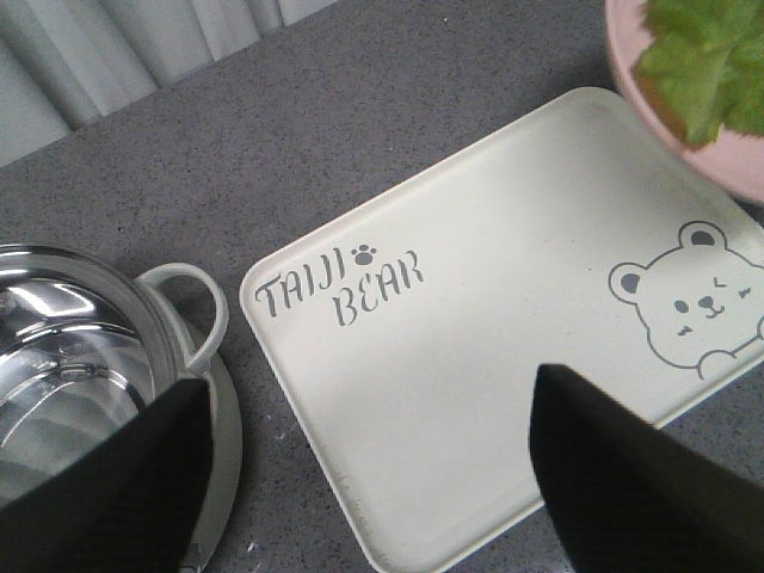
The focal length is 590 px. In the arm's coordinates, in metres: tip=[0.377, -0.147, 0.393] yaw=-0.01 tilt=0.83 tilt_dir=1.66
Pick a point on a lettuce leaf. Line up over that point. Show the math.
Lettuce leaf: pixel (704, 60)
Spot straight below the gripper: (410, 501)
Error right in the image ≈ 0.182 m
Error up in the image ≈ 0.227 m
Image right, in the arm's axes = (cos(yaw), sin(yaw)) = (cos(-0.01), sin(-0.01)) = (1.000, -0.010)
Image up, in the arm's axes = (-sin(yaw), cos(yaw)) = (0.010, 1.000)
Move = error right · image right + error up · image up = 0.182 · (1.000, -0.010) + 0.227 · (0.010, 1.000) = (0.184, 0.225) m
Target = tip + move = (0.377, -0.147) + (0.184, 0.225) = (0.561, 0.078) m
Distance to move = √(0.184² + 0.225²) = 0.291 m
Lined up to begin with (within 0.02 m)? 0.291 ≥ 0.02, so no
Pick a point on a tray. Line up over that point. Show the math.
Tray: pixel (561, 241)
Spot straight below the gripper: (410, 501)
Error right in the image ≈ 0.129 m
Error up in the image ≈ 0.194 m
Image right, in the arm's axes = (cos(yaw), sin(yaw)) = (cos(-0.01), sin(-0.01)) = (1.000, -0.010)
Image up, in the arm's axes = (-sin(yaw), cos(yaw)) = (0.010, 1.000)
Move = error right · image right + error up · image up = 0.129 · (1.000, -0.010) + 0.194 · (0.010, 1.000) = (0.131, 0.193) m
Target = tip + move = (0.377, -0.147) + (0.131, 0.193) = (0.508, 0.046) m
Distance to move = √(0.131² + 0.193²) = 0.233 m
Lined up to begin with (within 0.02 m)? 0.233 ≥ 0.02, so no
